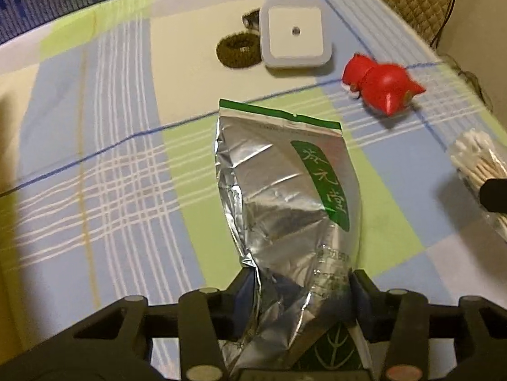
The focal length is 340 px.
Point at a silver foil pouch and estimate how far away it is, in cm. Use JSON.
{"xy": [287, 179], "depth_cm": 14.8}
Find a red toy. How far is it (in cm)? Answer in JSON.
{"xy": [386, 86], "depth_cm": 26.5}
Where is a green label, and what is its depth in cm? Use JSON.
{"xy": [327, 185], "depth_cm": 15.0}
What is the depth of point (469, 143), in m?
0.190
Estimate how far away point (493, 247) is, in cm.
24.1
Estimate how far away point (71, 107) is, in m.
0.262
